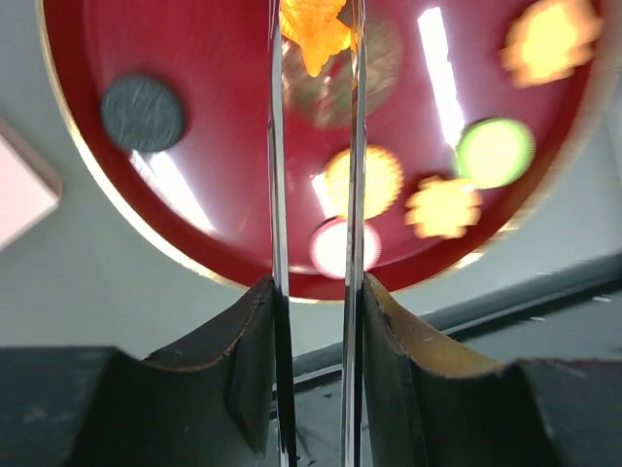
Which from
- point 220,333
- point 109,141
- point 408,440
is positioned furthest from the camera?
point 109,141

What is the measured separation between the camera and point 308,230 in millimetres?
263

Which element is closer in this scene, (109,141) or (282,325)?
(282,325)

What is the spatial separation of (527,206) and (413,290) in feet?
0.328

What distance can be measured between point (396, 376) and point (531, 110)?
0.743ft

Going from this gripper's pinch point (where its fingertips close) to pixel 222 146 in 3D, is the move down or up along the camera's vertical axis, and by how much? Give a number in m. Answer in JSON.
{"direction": "up", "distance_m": 0.074}

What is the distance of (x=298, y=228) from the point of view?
0.262 m

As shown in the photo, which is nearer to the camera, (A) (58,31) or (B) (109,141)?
(A) (58,31)

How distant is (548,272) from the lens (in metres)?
0.294

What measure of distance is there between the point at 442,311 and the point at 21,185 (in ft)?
1.000

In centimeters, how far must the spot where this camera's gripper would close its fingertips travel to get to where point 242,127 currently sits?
12.8

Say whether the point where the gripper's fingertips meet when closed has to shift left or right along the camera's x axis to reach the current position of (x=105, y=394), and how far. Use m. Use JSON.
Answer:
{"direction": "left", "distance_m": 0.022}

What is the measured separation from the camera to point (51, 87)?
22.0 centimetres

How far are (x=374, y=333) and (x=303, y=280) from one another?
0.168m

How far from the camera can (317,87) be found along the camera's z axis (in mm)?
225

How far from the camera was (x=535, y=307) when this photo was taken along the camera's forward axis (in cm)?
31.7

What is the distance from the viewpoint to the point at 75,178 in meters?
0.243

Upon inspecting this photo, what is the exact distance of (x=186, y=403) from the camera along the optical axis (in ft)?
0.167

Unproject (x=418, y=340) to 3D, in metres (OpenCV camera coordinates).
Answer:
(0.023, 0.023, 0.084)

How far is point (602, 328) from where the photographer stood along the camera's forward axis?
12.44 inches

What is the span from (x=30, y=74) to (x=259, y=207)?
0.152 meters

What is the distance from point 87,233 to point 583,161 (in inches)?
13.57

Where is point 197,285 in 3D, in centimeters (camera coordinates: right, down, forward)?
(-8.8, 3.8, 28.2)

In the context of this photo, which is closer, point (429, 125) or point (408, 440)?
point (408, 440)

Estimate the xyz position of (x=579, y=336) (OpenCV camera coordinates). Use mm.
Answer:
(223, 86, 318)

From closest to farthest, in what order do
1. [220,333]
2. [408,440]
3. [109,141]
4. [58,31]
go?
[408,440], [220,333], [58,31], [109,141]

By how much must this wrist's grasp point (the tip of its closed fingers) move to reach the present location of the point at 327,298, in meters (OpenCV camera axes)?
(0.007, 0.025, 0.113)
